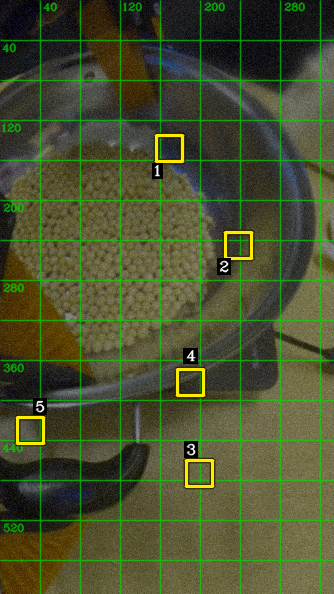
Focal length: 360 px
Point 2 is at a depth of 9in.
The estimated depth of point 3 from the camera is 9in.
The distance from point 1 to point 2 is 5in.
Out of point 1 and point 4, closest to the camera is point 4.
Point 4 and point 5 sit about 5in from each other.
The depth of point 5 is 9in.
